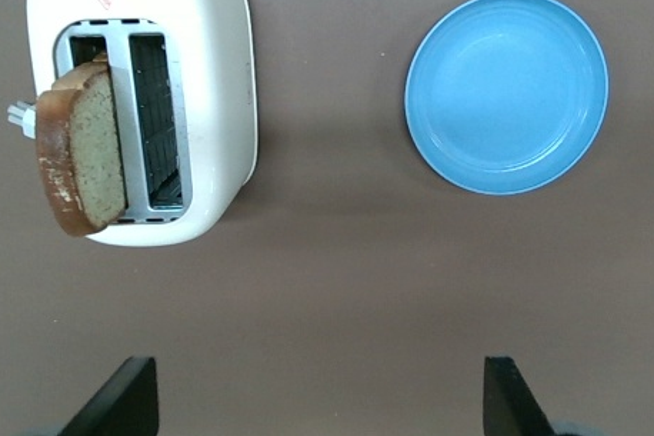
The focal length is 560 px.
Distance and direction, both horizontal and vertical, from the gripper's aim to the blue plate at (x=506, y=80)? Round it. Reply in plain English. -> In the plane normal to the approach direction, the tool must move to align with the blue plate by 16 cm to the right and 11 cm up.
Would the hand remain short of the blue plate following a 90 cm forward move along its axis? -> No
With respect to the gripper, is the bread slice at (x=77, y=146) located on the left or on the right? Reply in plain English. -> With respect to the fingers, the bread slice at (x=77, y=146) is located on the left.
Looking down the gripper's axis, how far ahead of the tips is the bread slice at (x=77, y=146)? Round it. Reply in plain English. -> Along where the gripper points, the separation between its tips and the bread slice at (x=77, y=146) is 18 cm.
